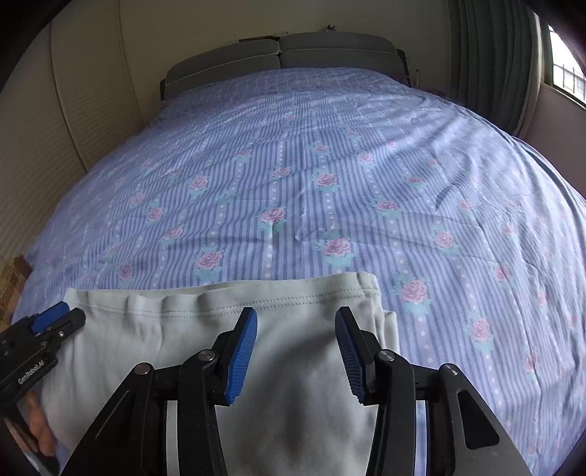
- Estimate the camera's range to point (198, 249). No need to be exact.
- Roughly 19 centimeters.
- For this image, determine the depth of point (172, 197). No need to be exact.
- Roughly 25 centimeters.
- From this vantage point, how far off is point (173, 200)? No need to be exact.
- Roughly 25 centimeters.
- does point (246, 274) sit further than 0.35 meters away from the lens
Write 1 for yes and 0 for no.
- 0
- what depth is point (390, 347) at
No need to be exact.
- Roughly 12 centimeters.
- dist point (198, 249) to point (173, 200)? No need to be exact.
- Roughly 11 centimeters.
